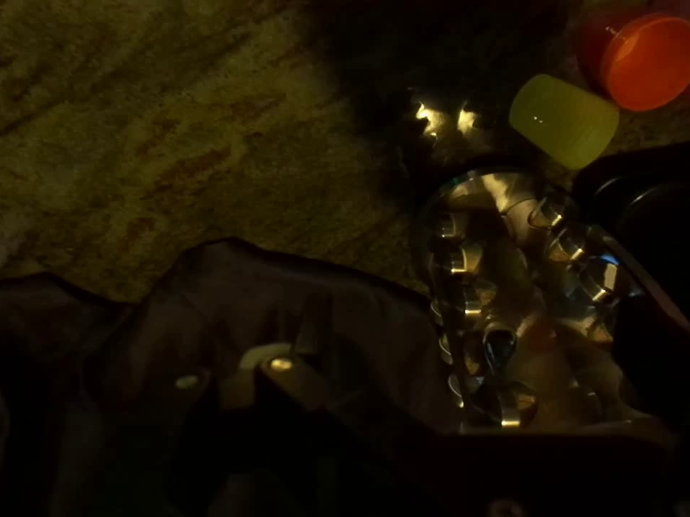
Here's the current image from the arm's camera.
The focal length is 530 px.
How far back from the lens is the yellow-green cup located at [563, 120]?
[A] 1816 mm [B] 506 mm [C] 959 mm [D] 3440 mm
B
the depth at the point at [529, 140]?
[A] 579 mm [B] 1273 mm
A
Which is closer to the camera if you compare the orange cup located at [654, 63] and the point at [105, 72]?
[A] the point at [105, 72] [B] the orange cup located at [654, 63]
B
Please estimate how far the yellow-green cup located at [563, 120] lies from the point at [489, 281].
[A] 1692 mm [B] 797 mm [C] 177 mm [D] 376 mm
C
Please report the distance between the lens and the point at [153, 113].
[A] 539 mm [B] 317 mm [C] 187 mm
A
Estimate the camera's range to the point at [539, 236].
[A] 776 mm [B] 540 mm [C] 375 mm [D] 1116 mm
B
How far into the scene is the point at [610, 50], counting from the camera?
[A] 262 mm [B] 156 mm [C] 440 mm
C
